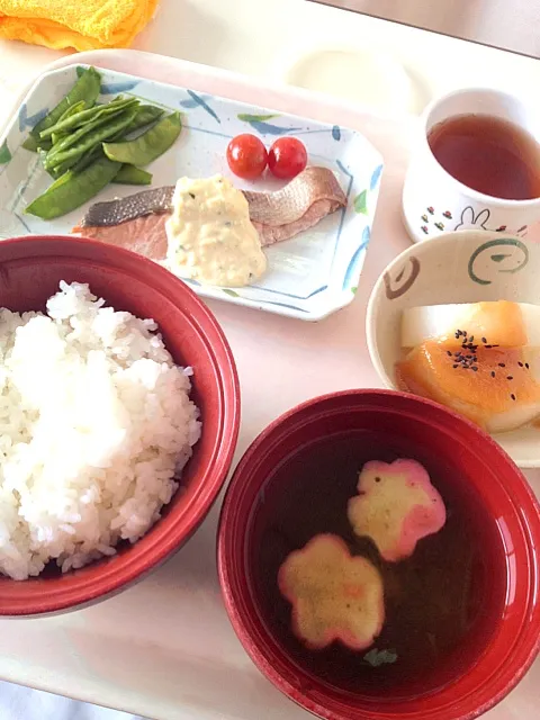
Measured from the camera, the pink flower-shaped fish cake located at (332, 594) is 0.377m away.
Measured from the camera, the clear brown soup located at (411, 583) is 0.385m away.
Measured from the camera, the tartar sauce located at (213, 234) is 0.472m away.
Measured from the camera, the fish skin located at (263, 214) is 0.488m away.
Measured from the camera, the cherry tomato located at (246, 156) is 0.496m away.
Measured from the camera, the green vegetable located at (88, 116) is 0.496m away.
